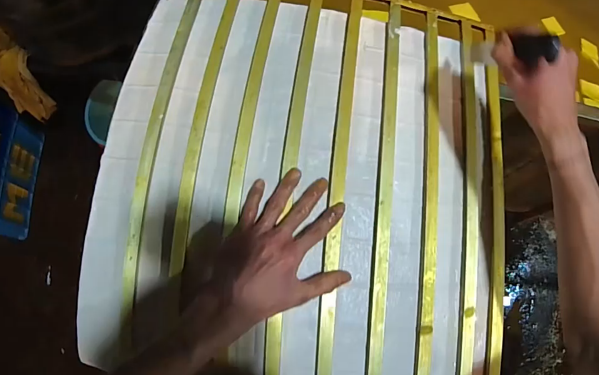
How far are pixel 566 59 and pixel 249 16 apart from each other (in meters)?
0.392

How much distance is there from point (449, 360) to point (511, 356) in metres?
1.198

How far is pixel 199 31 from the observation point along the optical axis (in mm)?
477

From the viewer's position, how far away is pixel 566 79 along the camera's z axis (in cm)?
28.1

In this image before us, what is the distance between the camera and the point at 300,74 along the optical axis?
1.536 ft

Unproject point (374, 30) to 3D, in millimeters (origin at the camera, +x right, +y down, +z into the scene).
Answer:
(98, -215, 493)

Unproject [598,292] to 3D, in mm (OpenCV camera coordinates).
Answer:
(260, 105, 261)

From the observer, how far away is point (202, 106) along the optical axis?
44.0 cm

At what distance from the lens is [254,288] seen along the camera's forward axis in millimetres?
368

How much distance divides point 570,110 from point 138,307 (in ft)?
1.608

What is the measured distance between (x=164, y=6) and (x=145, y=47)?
70 millimetres

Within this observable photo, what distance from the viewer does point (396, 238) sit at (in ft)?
1.451

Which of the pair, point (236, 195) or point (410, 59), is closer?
point (236, 195)

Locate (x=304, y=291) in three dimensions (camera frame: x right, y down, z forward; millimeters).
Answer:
(2, 105, 384)

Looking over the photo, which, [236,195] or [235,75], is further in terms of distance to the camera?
[235,75]

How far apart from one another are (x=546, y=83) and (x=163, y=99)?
0.415 meters

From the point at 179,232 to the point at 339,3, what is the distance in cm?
36.3

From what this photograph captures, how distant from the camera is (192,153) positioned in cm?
43.0

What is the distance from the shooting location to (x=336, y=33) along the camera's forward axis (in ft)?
1.589

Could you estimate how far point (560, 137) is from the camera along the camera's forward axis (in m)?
0.285

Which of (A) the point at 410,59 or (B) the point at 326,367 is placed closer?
(B) the point at 326,367
